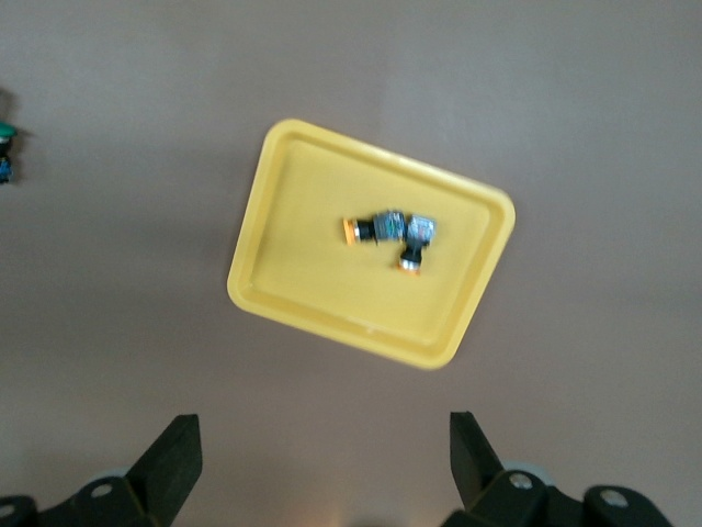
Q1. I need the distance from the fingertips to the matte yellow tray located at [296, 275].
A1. 45.0 centimetres

